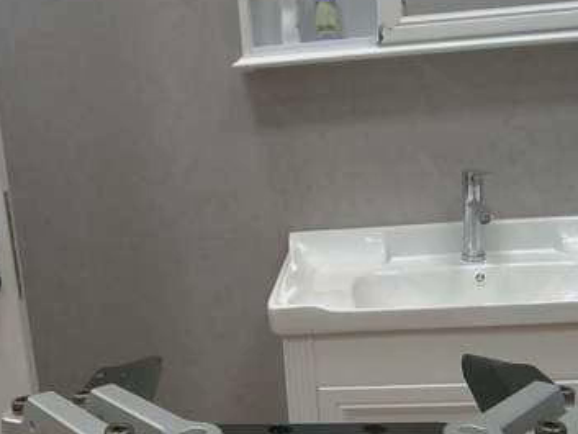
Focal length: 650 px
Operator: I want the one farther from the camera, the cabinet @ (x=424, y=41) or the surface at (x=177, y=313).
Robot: The surface at (x=177, y=313)
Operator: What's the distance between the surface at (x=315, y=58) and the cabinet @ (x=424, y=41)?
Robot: About 0.7 ft
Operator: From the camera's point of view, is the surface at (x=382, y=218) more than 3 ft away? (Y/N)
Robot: Y
